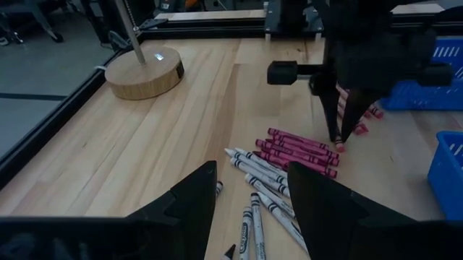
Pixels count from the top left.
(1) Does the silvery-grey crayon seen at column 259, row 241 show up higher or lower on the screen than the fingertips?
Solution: lower
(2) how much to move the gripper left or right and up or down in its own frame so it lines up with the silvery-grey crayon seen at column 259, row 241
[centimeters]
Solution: right 1.4 cm, then down 11.4 cm
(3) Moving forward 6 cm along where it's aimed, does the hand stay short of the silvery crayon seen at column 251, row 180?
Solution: yep
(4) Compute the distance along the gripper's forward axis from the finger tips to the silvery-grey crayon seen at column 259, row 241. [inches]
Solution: approximately 2.9 in
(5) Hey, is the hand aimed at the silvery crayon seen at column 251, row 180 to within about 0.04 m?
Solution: nope
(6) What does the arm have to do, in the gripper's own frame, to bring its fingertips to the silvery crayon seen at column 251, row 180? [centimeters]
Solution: right 1.0 cm, then down 8.6 cm, then forward 13.3 cm
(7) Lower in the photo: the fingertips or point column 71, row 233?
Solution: point column 71, row 233
